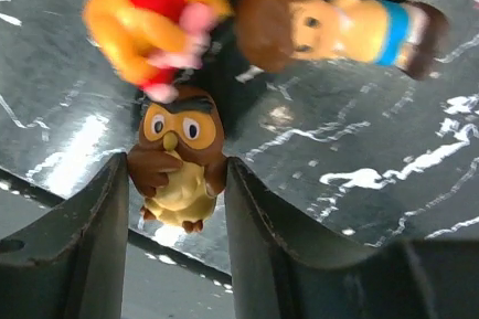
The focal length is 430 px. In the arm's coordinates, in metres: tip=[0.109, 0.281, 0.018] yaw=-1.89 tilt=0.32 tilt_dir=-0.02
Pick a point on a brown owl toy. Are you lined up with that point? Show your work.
Brown owl toy: at (179, 139)
Where the gripper would land: (177, 165)
Error right in the picture: about 0.002 m
Error up in the picture: about 0.017 m
Picture right, in the arm's axes = (cos(yaw), sin(yaw)) = (cos(-1.89), sin(-1.89)) = (-0.314, -0.949)
Picture up, in the arm's axes = (-sin(yaw), cos(yaw)) = (0.949, -0.314)
Move = error right * picture right + error up * picture up = 0.002 * (-0.314, -0.949) + 0.017 * (0.949, -0.314) = (0.016, -0.007) m
Target = tip + move = (0.109, 0.281) + (0.016, -0.007) = (0.125, 0.274) m
Length of the move = sqrt(0.016^2 + (-0.007)^2) = 0.017 m
Lined up (within 0.02 m)? 0.017 < 0.02, so yes
